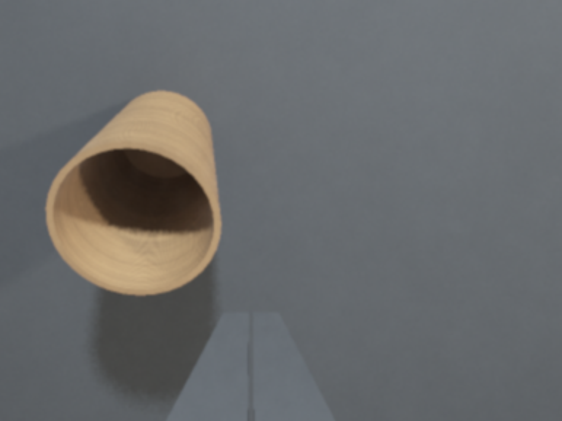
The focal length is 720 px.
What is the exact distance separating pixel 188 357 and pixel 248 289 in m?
0.067

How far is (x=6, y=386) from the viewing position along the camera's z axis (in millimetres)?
487

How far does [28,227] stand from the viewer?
1.411ft

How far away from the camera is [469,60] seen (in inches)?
15.18

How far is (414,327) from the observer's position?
468 mm

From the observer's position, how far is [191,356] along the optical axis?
47.7cm

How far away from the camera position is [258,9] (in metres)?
0.371

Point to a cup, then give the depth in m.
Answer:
(140, 198), 0.389 m

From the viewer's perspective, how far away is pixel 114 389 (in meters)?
0.489

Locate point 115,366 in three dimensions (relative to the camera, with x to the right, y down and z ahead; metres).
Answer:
(-0.110, 0.104, 0.480)

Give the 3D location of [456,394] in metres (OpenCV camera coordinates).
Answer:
(0.119, 0.124, 0.494)

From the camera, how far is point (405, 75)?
15.31 inches
